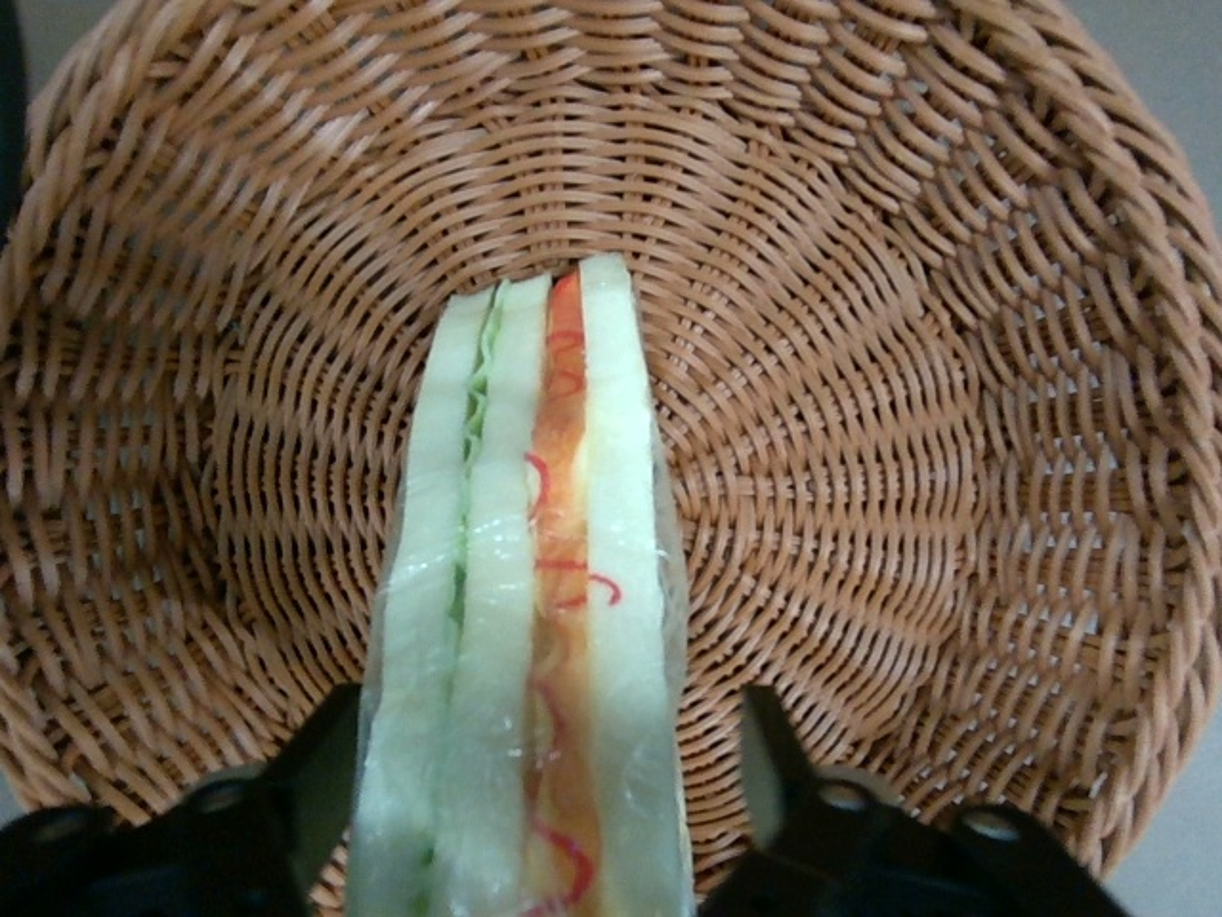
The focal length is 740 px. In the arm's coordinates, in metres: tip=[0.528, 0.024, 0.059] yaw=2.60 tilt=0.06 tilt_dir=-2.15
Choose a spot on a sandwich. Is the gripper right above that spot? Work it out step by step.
Sandwich: at (524, 629)
Going straight down, the gripper lands at: (561, 705)
Gap right in the image ≈ -0.003 m
Gap up in the image ≈ 0.030 m
Image right, in the arm's axes = (cos(yaw), sin(yaw)) = (cos(2.60), sin(2.60)) = (-0.857, 0.516)
Image up, in the arm's axes = (-sin(yaw), cos(yaw)) = (-0.516, -0.857)
Move = gap right × image right + gap up × image up = -0.003 × (-0.857, 0.516) + 0.030 × (-0.516, -0.857) = (-0.013, -0.027) m
Target = tip + move = (0.528, 0.024) + (-0.013, -0.027) = (0.515, -0.003) m
Distance to move = √((-0.013)² + (-0.027)²) = 0.030 m
Lined up (within 0.02 m)? 0.030 ≥ 0.02, so no
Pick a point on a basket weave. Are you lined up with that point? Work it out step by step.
Basket weave: at (917, 438)
Going straight down, the gripper lands at: (561, 705)
Gap right in the image ≈ 0.095 m
Gap up in the image ≈ 0.056 m
Image right, in the arm's axes = (cos(yaw), sin(yaw)) = (cos(2.60), sin(2.60)) = (-0.857, 0.516)
Image up, in the arm's axes = (-sin(yaw), cos(yaw)) = (-0.516, -0.857)
Move = gap right × image right + gap up × image up = 0.095 × (-0.857, 0.516) + 0.056 × (-0.516, -0.857) = (-0.110, 0.001) m
Target = tip + move = (0.528, 0.024) + (-0.110, 0.001) = (0.418, 0.025) m
Distance to move = √((-0.110)² + 0.001²) = 0.110 m
Lined up (within 0.02 m)? 0.110 ≥ 0.02, so no
